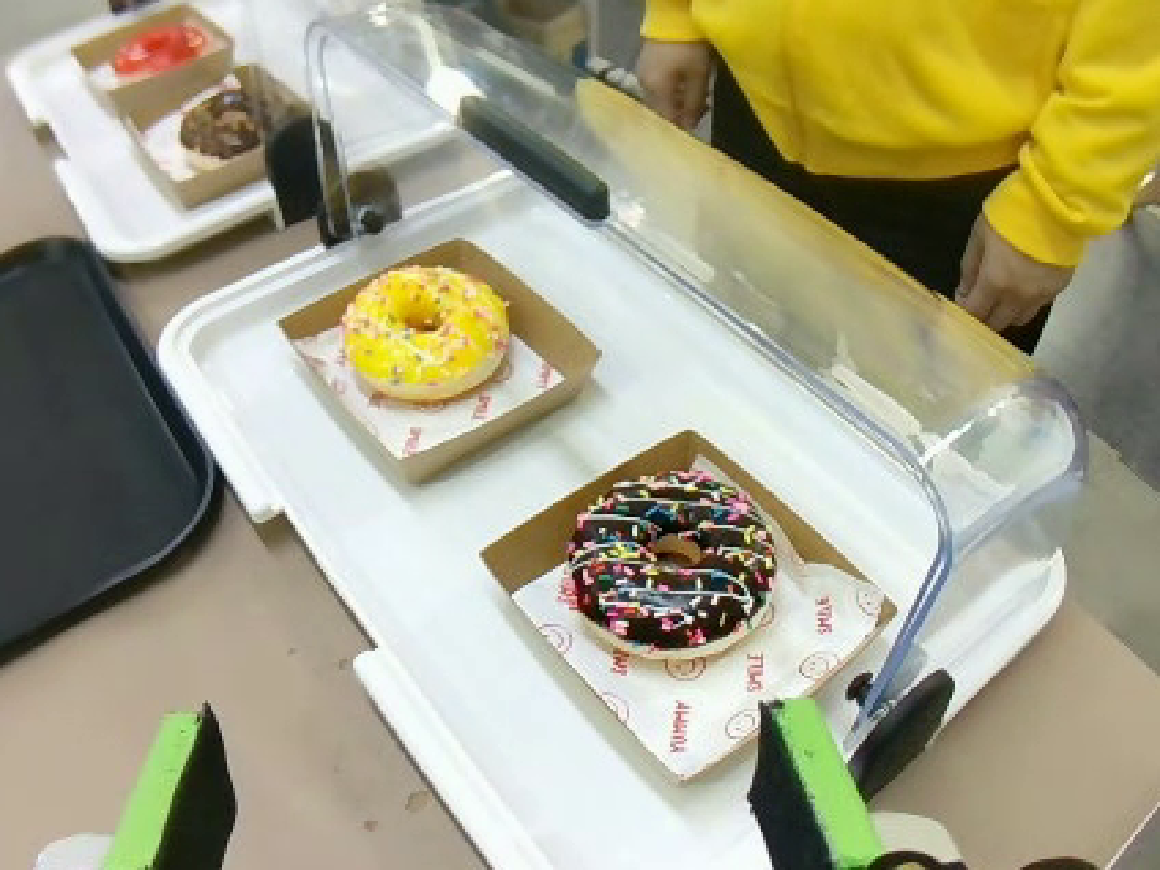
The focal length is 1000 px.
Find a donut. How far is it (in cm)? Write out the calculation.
Location: (671, 559)
Edges: (573, 586), (772, 547)
Span in the image = sqrt((772 - 573)^2 + (586 - 547)^2) = 203 px
Actual span: about 9.1 cm
Depth = focal length * actual span / span in the image = 1000 * 9.1 / 203 = 44.8 cm
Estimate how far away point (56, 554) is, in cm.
50.8
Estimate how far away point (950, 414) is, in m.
0.30
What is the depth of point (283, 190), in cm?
63.9
